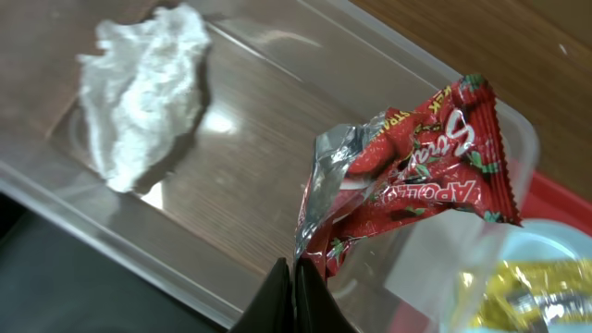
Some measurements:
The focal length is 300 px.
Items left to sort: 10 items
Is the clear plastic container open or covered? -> The clear plastic container is open.
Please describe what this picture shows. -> A dark gripper at the bottom edge holds a shiny red wrapper with green details above a clear plastic container, in which a crumpled white item lies, on a wooden surface.
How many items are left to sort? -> There are 10 items left to sort.
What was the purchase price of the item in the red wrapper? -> The photo cannot show its price.
Tell me the distance from the camera to the crumpled tissue at (148, 92). Use cm. Roughly is fine. -> 22 cm
